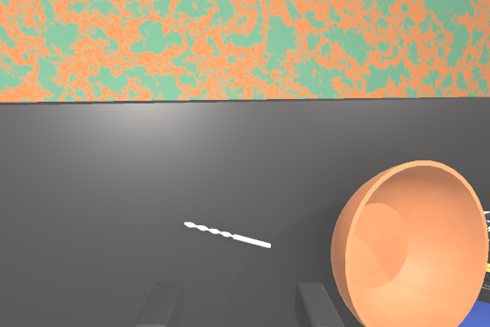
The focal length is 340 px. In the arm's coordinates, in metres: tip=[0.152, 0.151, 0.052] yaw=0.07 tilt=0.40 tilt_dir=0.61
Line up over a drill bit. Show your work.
Drill bit: pixel (229, 235)
Going straight down, the gripper lands at: (197, 262)
Offset right in the picture ≈ 0.019 m
Offset up in the picture ≈ 0.016 m
Picture right, in the arm's axes = (cos(yaw), sin(yaw)) = (cos(0.07), sin(0.07)) = (0.998, 0.070)
Picture up, in the arm's axes = (-sin(yaw), cos(yaw)) = (-0.070, 0.998)
Move = offset right × picture right + offset up × picture up = 0.019 × (0.998, 0.070) + 0.016 × (-0.070, 0.998) = (0.018, 0.017) m
Target = tip + move = (0.152, 0.151) + (0.018, 0.017) = (0.170, 0.168) m
Distance to move = √(0.018² + 0.017²) = 0.025 m
Lined up before moving (within 0.02 m)? 0.025 ≥ 0.02, so no
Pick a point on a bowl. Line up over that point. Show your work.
Bowl: pixel (411, 252)
Going straight down, the gripper lands at: (197, 262)
Offset right in the picture ≈ 0.160 m
Offset up in the picture ≈ -0.001 m
Picture right, in the arm's axes = (cos(yaw), sin(yaw)) = (cos(0.07), sin(0.07)) = (0.998, 0.070)
Picture up, in the arm's axes = (-sin(yaw), cos(yaw)) = (-0.070, 0.998)
Move = offset right × picture right + offset up × picture up = 0.160 × (0.998, 0.070) + (-0.001) × (-0.070, 0.998) = (0.160, 0.010) m
Target = tip + move = (0.152, 0.151) + (0.160, 0.010) = (0.312, 0.161) m
Distance to move = √(0.160² + 0.010²) = 0.160 m
Lined up before moving (within 0.02 m)? 0.160 ≥ 0.02, so no
